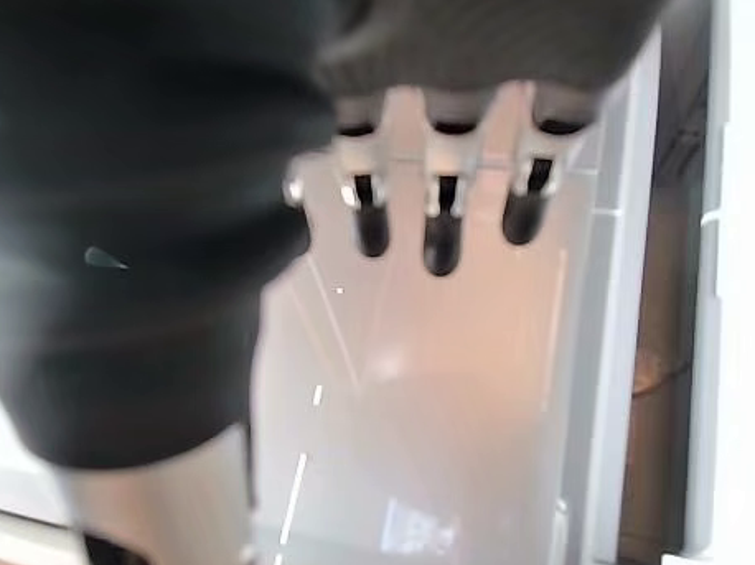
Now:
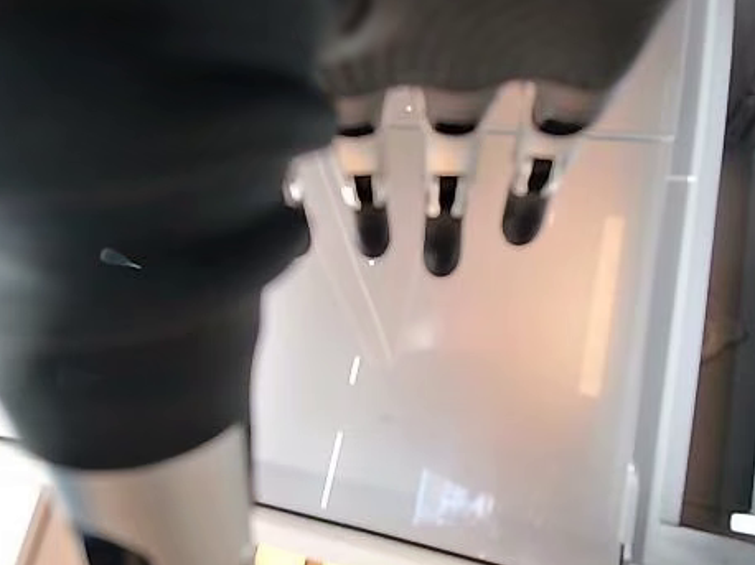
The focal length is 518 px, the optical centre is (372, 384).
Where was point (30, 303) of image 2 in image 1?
on the gripper
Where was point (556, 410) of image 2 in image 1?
[485, 447]
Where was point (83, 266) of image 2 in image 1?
on the gripper
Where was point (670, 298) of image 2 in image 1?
[599, 331]
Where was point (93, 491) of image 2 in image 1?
on the gripper
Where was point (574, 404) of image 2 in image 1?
[503, 440]
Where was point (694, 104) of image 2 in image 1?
[620, 140]
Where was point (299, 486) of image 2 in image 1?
hidden
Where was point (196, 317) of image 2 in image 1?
on the gripper
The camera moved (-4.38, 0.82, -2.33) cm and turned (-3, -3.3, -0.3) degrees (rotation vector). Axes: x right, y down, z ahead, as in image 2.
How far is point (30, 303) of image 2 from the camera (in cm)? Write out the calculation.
Same point in image 1: it moves with the camera, so can't triangulate
Depth by eye ≈ 5.4 cm
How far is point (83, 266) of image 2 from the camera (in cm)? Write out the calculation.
Same point in image 1: it moves with the camera, so can't triangulate
Depth by eye ≈ 5.3 cm
